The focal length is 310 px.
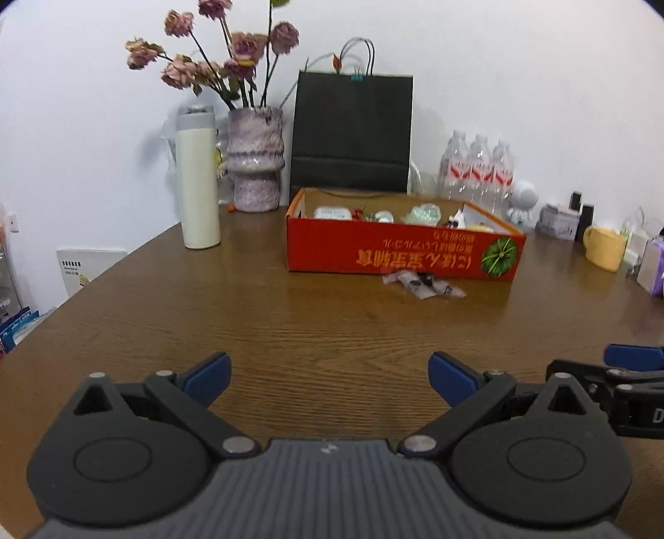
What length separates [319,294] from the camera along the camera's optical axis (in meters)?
0.351

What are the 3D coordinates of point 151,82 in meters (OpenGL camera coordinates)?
(-0.512, 0.558, -0.640)

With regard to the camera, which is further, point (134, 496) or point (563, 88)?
point (563, 88)

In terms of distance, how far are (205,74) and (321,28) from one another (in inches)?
12.26

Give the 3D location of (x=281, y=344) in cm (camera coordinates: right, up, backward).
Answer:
(-4.3, -5.7, -26.4)

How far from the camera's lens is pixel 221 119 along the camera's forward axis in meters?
0.651

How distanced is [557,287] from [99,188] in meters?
1.227

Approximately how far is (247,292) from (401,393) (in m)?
0.210

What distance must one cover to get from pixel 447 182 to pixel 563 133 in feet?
1.411

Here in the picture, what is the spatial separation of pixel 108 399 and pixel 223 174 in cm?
73.2

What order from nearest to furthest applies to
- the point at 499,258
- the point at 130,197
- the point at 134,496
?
1. the point at 134,496
2. the point at 499,258
3. the point at 130,197

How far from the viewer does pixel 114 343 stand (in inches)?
9.46

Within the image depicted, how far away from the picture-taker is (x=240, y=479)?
0.047m

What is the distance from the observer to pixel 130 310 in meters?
0.294

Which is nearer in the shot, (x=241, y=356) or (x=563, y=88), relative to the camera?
(x=241, y=356)

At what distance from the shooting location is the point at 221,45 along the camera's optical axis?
0.597 m

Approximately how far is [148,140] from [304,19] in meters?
0.541

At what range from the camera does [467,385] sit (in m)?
0.100

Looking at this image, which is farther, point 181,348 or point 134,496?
point 181,348

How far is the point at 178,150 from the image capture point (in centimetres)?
39.6

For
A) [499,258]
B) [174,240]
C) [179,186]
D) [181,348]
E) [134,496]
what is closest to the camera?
[134,496]

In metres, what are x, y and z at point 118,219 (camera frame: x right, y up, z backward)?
(-0.692, 0.193, -0.826)

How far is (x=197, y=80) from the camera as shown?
0.497 m
